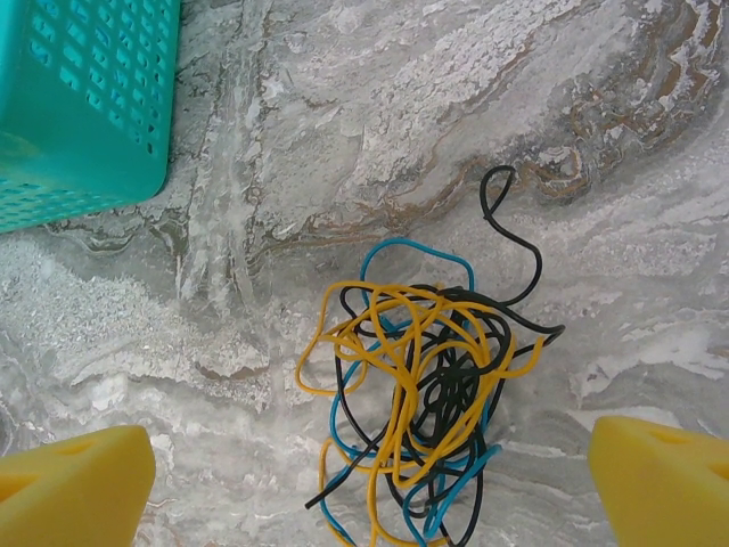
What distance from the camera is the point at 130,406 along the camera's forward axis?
217mm

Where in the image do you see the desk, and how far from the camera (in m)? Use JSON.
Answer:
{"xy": [376, 114], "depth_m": 0.207}

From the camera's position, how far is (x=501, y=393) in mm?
162

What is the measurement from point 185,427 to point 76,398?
0.07m

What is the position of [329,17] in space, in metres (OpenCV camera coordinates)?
(-0.019, -0.133, 0.229)

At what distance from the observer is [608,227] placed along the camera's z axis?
162 mm

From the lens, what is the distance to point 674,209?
15.6 centimetres

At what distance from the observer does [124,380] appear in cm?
22.2

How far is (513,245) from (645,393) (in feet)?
0.22

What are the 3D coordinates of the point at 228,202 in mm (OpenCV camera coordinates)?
(-70, -36, 225)

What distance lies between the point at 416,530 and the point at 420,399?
0.05 m

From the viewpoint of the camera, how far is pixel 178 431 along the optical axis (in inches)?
8.07

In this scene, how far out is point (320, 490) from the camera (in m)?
0.17

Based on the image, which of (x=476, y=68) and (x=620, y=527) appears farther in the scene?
(x=476, y=68)

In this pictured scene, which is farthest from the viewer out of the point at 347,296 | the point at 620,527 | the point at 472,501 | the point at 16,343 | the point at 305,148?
the point at 16,343

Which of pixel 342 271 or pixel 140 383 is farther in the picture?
pixel 140 383

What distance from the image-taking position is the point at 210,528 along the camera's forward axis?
18.9 cm

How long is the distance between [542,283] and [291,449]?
0.12 metres
